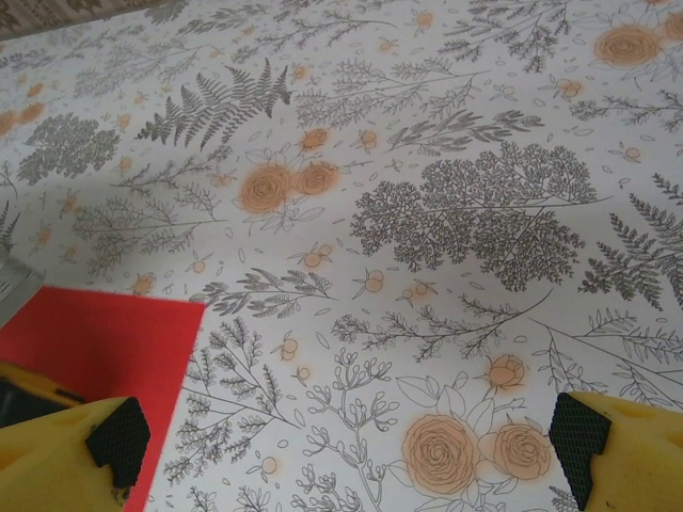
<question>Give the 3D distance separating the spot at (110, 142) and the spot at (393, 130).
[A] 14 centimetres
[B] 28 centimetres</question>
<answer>B</answer>
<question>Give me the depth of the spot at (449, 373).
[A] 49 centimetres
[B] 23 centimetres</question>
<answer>B</answer>
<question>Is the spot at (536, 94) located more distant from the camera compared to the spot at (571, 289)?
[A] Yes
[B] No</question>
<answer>A</answer>
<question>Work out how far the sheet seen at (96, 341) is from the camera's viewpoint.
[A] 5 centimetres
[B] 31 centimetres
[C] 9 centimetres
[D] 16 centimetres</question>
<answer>B</answer>
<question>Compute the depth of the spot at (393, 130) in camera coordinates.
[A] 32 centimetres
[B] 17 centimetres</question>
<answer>A</answer>
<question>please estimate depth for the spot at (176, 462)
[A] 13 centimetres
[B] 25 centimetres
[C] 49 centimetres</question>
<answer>B</answer>
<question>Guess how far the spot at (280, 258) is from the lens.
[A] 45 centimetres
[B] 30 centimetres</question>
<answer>B</answer>
